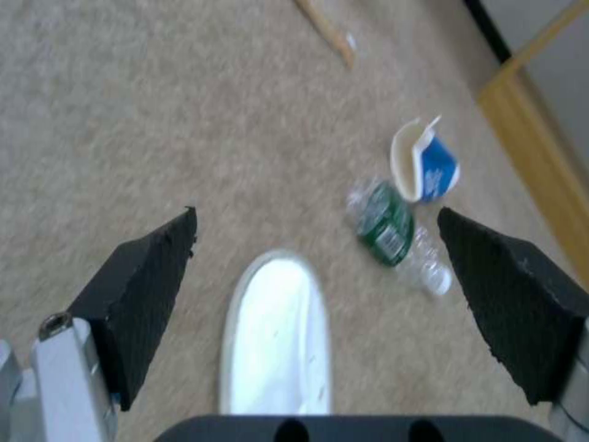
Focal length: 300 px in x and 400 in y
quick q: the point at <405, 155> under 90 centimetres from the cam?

yes

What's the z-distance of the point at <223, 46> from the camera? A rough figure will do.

About 37 centimetres from the camera.

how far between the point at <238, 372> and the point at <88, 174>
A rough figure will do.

Looks like 17 centimetres.

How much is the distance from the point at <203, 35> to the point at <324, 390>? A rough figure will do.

It's about 33 centimetres.

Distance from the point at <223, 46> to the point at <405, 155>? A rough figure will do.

Best guess: 31 centimetres.

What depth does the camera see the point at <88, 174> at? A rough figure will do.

24 centimetres, roughly.

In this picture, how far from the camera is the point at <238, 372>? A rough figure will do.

Close to 24 centimetres.

